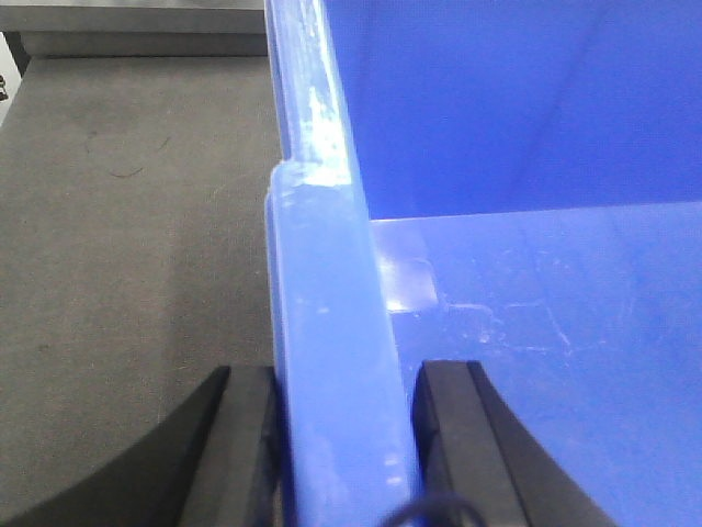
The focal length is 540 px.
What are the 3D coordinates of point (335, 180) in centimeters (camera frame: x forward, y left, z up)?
(11.2, 0.0, 1.2)

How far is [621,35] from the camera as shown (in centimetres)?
25.2

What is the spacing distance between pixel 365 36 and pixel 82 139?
588mm

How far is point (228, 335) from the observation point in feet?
1.705

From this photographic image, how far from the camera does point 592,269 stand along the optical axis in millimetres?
326

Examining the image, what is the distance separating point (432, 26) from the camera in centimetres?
23.9

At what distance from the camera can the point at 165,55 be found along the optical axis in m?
0.853

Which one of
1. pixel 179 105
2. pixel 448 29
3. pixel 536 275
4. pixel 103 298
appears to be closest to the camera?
pixel 448 29

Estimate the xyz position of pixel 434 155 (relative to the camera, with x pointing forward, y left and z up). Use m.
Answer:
(0.292, -0.053, 0.045)

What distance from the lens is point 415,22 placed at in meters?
0.237

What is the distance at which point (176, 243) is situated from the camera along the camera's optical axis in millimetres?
612

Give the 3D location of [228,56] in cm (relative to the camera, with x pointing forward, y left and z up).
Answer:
(85.9, 16.8, 28.7)

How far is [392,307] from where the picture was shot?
312mm

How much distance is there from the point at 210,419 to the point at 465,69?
0.688 feet

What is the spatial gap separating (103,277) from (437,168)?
0.402 metres

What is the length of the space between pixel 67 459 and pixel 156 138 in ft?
1.420

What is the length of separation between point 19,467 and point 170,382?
0.127 metres

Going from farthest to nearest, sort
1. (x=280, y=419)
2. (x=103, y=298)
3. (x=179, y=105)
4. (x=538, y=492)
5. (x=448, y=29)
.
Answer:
(x=179, y=105) > (x=103, y=298) > (x=448, y=29) > (x=280, y=419) > (x=538, y=492)

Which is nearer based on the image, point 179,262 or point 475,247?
point 475,247

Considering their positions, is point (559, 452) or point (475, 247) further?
point (475, 247)

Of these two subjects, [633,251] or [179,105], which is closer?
[633,251]

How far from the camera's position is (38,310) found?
0.528 metres

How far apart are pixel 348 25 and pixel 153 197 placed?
48.2 centimetres
